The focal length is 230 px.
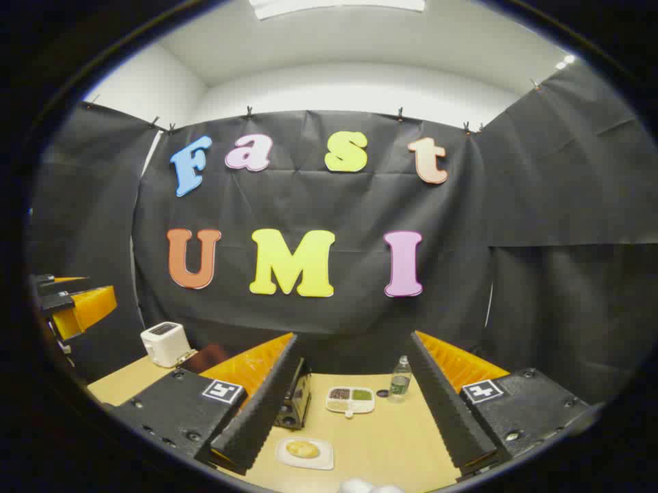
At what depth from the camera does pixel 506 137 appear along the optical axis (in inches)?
24.03

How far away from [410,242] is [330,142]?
0.623m

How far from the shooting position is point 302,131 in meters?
0.916

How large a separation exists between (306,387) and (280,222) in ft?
2.392

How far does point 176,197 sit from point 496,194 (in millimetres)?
1485

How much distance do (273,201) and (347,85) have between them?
93.4cm

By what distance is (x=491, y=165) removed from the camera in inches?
30.12

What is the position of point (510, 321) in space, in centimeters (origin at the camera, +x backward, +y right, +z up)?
(-61.9, 74.3, -35.5)

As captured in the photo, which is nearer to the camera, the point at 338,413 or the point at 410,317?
the point at 338,413

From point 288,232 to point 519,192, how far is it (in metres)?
0.990

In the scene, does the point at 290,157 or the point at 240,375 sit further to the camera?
the point at 290,157

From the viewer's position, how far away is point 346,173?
899 mm

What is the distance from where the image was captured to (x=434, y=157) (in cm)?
87.1

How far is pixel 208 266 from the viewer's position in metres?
0.830

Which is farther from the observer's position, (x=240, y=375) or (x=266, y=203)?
(x=266, y=203)

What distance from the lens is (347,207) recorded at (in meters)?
0.890

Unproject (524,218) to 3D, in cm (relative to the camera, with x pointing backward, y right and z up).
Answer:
(-58.9, 75.1, 13.4)

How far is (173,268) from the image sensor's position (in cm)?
81.5

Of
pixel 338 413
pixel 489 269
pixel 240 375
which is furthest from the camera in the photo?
pixel 489 269

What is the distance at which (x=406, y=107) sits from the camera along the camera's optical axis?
36.04 inches

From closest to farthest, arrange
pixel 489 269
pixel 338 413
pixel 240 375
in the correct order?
1. pixel 240 375
2. pixel 338 413
3. pixel 489 269

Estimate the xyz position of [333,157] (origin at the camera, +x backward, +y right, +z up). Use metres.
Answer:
(-0.904, 0.012, 0.453)

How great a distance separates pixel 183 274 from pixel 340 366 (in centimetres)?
84.4
